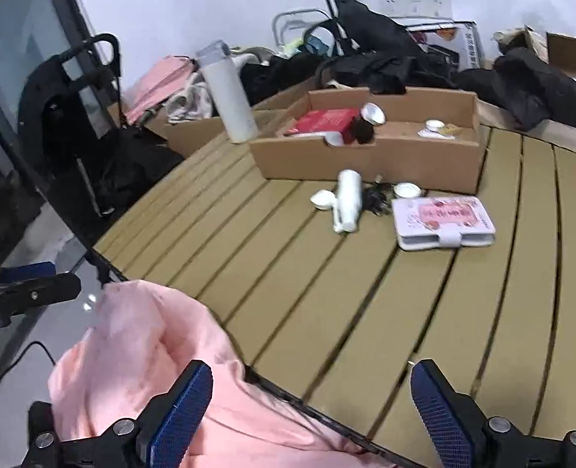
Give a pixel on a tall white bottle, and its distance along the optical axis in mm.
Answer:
[228,91], 560 mm

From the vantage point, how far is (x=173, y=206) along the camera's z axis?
0.52 m

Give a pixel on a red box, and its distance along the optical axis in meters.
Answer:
[326,121], 0.496 meters

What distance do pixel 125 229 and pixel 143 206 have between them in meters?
0.06

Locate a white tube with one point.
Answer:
(349, 199)

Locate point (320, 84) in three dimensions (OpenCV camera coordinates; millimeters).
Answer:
(77, -396, 744)

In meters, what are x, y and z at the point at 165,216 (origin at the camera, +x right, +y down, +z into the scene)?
(-0.212, -0.035, 0.505)

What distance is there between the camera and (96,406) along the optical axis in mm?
184

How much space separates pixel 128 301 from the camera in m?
0.25

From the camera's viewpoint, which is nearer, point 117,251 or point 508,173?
point 508,173

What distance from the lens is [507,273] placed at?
0.25m

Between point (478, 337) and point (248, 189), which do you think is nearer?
point (478, 337)

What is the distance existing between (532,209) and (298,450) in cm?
36.3

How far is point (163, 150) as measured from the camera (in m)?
0.94

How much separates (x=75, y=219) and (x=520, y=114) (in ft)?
4.12

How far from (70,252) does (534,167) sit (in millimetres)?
2442

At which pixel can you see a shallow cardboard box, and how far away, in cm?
(369, 159), 36.8 cm

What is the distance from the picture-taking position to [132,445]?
0.06 m

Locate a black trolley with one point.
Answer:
(68, 106)

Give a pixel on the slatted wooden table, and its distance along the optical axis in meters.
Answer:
[544, 291], 0.213 meters

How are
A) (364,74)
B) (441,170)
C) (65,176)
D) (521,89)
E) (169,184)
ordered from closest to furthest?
1. (441,170)
2. (521,89)
3. (169,184)
4. (364,74)
5. (65,176)

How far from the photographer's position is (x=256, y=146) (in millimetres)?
438

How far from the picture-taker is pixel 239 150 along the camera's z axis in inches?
23.86
